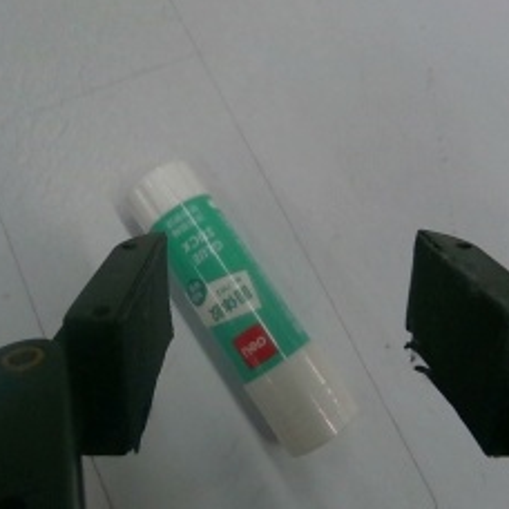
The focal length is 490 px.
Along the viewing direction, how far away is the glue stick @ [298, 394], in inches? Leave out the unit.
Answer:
6
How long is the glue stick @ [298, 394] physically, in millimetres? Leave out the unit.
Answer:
97
